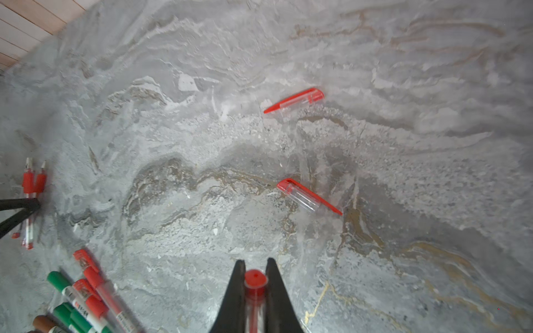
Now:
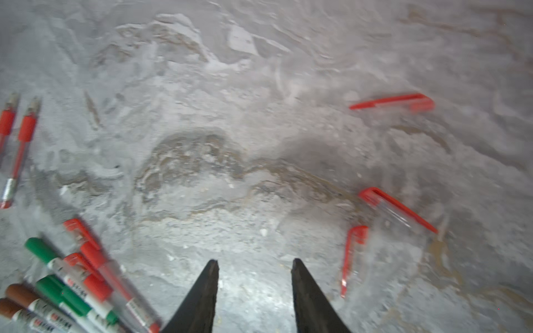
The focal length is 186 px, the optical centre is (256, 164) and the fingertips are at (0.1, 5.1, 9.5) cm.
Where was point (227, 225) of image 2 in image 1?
[188, 231]
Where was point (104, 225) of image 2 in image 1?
[102, 250]
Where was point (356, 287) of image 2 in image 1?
[293, 267]
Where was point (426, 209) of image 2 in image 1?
[338, 182]
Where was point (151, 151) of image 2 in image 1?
[132, 182]
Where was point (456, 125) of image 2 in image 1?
[348, 105]
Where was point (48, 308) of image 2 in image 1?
[61, 331]
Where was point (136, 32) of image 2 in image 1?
[120, 96]
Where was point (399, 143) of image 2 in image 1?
[307, 131]
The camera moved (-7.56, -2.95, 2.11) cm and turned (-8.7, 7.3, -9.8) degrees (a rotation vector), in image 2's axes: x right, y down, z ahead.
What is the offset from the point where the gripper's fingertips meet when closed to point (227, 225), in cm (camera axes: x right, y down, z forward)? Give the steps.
Same point in image 1: (188, 231)
Lens distortion: small
Without the rotation = (188, 231) rotated by (8.7, -7.3, 9.8) degrees = (154, 189)
Disparity in x = 154 - 227 = -73 px
Pixels from centre = 154 - 256 = -102 px
Depth = (focal length * move right - pixels from centre * move ahead) / disparity = (186 * (-7.56) - (-102) * 2.11) / (-73) = (-1406.16 - (-215.22)) / (-73) = -1190.94 / (-73) = 16.3 cm
Right of the camera: about -2.5 cm
Down from the camera: about 5.0 cm
Offset = (right, down, depth) - fingertips = (-2.5, 5.0, 16.3) - (0.1, 5.1, 9.5) = (-2.6, -0.1, 6.8) cm
Between the fingers? no
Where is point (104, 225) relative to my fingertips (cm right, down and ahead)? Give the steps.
Same point in image 1: (102, 250)
Lens distortion: small
Without the rotation = (102, 250) rotated by (8.7, -7.3, 9.8) degrees = (55, 195)
Disparity in x = 55 - 104 = -49 px
Pixels from centre = 55 - 256 = -201 px
Depth = (focal length * move right - pixels from centre * move ahead) / disparity = (186 * (-7.56) - (-201) * 2.11) / (-49) = (-1406.16 - (-424.11)) / (-49) = -982.05 / (-49) = 20.0 cm
Right of the camera: about -16.3 cm
Down from the camera: about 6.2 cm
Offset = (right, down, depth) - fingertips = (-16.3, 6.2, 20.0) - (0.1, 5.1, 9.5) = (-16.4, 1.1, 10.5) cm
Between the fingers? no
